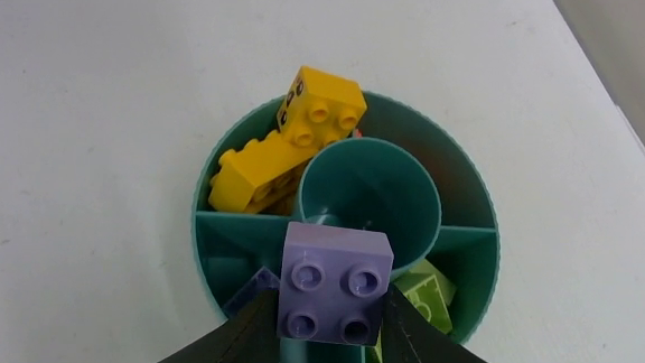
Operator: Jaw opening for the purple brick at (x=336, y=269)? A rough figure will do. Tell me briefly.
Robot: roughly 3 cm
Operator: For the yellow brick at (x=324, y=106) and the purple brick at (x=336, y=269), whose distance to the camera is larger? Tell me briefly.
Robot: The yellow brick, by depth.
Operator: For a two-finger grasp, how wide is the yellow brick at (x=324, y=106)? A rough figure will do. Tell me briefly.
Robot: Approximately 4 cm.
